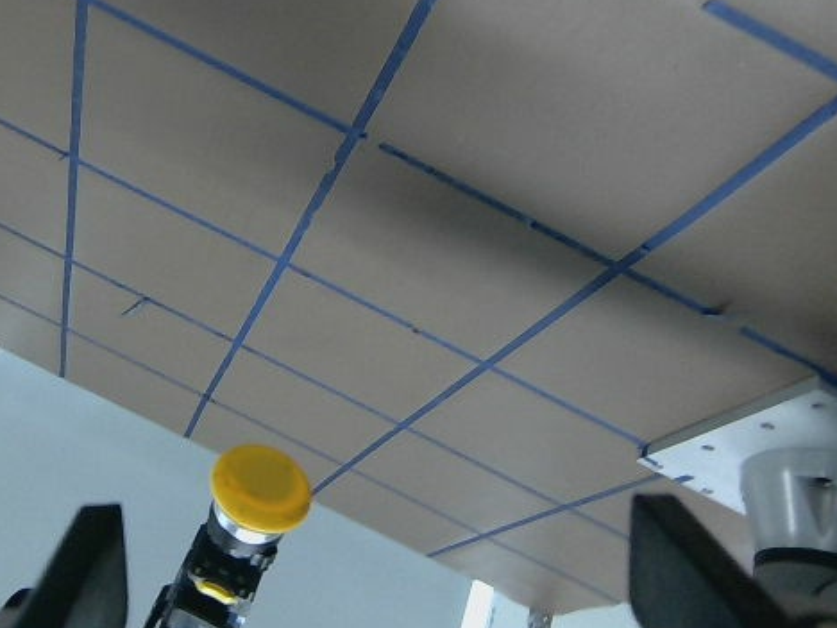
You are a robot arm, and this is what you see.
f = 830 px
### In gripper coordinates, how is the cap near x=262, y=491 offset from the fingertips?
Left by 3.6cm, then down by 9.0cm, then forward by 21.9cm.

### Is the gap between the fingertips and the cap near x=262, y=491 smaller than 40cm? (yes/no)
Yes.

